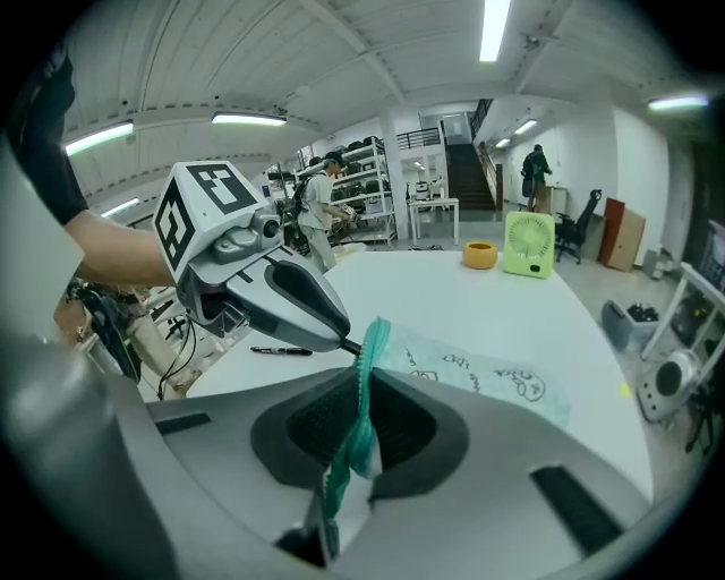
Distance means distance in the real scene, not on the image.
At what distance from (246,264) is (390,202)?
349.5cm

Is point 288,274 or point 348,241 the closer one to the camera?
point 288,274

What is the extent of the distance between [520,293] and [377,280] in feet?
1.17

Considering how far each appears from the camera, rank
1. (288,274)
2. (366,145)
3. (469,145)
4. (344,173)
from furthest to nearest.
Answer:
(469,145) > (344,173) > (366,145) > (288,274)

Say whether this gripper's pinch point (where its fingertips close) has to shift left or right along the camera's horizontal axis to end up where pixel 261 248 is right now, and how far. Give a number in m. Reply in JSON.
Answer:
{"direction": "left", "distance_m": 0.088}

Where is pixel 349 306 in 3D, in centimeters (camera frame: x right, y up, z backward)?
(-3.5, -4.5, -39.4)

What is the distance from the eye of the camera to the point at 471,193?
13.280 ft

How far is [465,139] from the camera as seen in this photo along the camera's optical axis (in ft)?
12.24

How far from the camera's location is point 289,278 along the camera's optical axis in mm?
169

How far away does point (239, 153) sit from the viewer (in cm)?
286.1

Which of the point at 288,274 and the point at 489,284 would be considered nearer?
the point at 288,274

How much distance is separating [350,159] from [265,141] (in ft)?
6.68

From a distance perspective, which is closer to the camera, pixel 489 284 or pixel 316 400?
pixel 316 400

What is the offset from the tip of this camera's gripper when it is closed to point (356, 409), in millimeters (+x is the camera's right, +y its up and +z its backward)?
(2, -25, 11)

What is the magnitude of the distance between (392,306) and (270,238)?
27.8 cm

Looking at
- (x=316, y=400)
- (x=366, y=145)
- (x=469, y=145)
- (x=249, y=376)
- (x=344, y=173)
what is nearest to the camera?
(x=316, y=400)

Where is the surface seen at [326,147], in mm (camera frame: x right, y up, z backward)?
(-1057, 3893, -3965)

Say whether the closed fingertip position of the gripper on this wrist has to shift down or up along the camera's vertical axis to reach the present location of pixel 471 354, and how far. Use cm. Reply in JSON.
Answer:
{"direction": "down", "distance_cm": 4.6}

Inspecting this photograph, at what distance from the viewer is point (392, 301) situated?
0.38 metres

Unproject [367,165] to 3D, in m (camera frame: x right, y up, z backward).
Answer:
(0.053, 2.232, -2.778)

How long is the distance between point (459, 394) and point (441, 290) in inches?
13.26

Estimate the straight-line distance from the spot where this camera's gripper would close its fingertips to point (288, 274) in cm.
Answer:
11.4

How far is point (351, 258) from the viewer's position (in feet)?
2.25

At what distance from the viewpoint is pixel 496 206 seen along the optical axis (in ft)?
12.06

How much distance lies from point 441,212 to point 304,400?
5055mm

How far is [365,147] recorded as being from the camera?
2448 mm

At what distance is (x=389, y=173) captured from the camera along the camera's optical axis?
2923 millimetres
